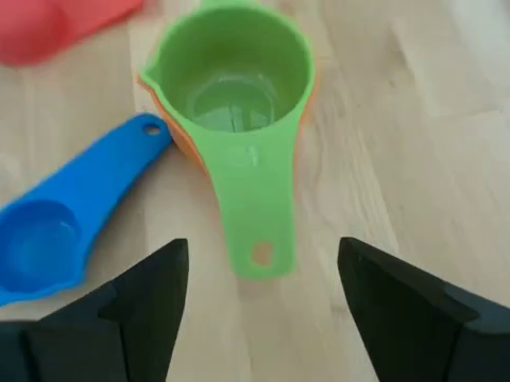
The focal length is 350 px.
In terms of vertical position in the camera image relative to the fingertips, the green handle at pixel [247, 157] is further up.
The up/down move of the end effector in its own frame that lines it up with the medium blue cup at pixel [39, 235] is 3.1 cm down.
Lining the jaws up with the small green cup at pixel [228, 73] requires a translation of 1.1 cm to the left and 5.1 cm up.
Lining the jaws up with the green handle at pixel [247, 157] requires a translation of 0.3 cm to the left and 1.7 cm up.
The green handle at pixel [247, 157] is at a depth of 15.2 cm.
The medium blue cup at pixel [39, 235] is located 13.9 cm from the end effector's fingertips.
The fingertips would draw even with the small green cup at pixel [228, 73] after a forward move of 12.6 cm.
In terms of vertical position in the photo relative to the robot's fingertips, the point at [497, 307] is further down.
